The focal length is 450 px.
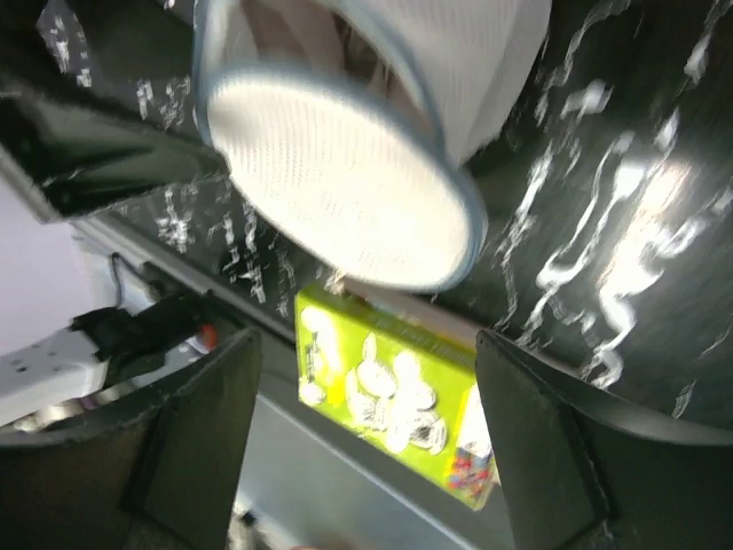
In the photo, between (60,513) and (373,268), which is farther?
(373,268)

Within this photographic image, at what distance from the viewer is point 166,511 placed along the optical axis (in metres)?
0.081

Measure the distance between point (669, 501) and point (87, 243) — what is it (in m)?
0.843

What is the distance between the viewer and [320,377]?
16.57 inches

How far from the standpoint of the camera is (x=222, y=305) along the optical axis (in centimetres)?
56.3

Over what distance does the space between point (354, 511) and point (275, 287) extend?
0.337m

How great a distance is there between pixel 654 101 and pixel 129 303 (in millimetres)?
735

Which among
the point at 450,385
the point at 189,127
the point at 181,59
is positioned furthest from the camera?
the point at 189,127

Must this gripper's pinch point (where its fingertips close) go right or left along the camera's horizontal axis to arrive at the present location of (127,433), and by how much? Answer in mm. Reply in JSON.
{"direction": "left", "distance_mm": 36}

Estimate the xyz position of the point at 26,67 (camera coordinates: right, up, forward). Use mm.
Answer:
(-129, 80, 167)

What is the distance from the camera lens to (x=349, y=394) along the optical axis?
0.404 meters

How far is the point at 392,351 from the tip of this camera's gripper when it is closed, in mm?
203

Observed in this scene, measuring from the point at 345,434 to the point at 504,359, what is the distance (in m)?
0.445

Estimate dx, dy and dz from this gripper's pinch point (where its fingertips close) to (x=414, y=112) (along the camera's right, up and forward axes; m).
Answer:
(0.018, 0.083, 0.021)

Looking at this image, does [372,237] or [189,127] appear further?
[189,127]

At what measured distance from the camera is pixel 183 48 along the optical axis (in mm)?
260

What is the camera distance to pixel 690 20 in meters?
0.204

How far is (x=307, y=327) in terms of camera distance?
0.397m

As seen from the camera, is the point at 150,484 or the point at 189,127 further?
the point at 189,127

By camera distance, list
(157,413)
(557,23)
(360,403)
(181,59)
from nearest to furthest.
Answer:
(157,413) → (557,23) → (181,59) → (360,403)

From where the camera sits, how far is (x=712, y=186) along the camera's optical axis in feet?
0.741

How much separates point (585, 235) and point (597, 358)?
0.090 metres

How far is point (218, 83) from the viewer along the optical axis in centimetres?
19.2

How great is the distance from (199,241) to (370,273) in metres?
0.326

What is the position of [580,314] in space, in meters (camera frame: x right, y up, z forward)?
(0.139, -0.023, 0.298)

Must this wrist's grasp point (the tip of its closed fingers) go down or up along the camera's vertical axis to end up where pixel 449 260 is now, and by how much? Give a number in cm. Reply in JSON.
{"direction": "up", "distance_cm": 2.9}

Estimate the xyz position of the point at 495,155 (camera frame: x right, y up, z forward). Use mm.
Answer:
(79, 79, 283)
